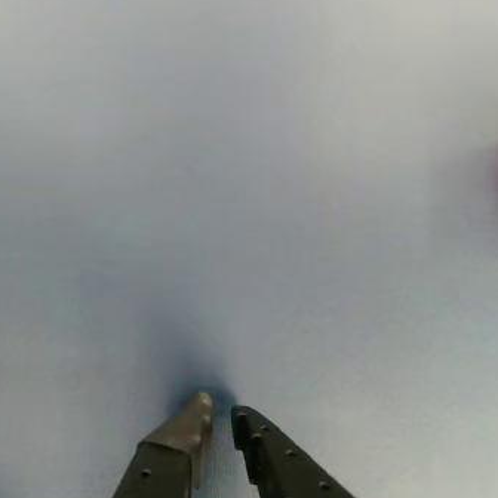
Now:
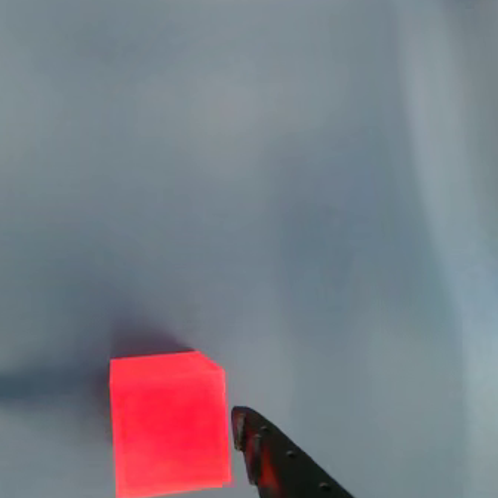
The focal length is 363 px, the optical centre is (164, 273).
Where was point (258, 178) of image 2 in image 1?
out of view
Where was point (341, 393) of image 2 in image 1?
out of view
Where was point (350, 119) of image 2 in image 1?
out of view
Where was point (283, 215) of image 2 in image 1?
out of view
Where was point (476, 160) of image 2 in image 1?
out of view
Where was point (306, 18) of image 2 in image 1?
out of view
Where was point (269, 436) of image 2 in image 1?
on the gripper
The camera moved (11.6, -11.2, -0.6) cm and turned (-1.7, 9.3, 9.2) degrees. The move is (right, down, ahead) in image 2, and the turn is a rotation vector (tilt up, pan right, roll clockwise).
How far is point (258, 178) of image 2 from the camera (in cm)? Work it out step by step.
Same point in image 1: out of view, so can't triangulate
Depth by eye ~ 15.8 cm
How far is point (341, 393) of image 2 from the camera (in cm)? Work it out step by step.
Same point in image 1: out of view, so can't triangulate
Depth by eye ~ 16.4 cm
